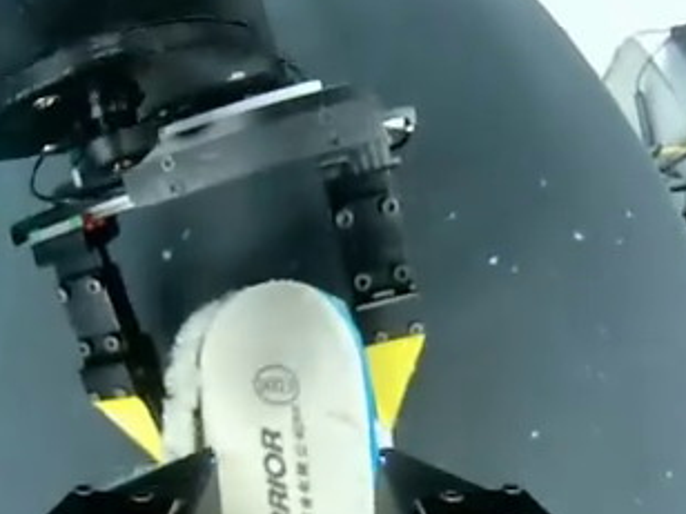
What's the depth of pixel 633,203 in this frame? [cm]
19.9
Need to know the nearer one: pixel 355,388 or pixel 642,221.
pixel 355,388
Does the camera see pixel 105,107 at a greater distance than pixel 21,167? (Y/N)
N
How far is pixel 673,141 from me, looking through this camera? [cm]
72.0
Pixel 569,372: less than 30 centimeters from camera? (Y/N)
Y
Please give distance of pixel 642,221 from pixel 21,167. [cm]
33.8
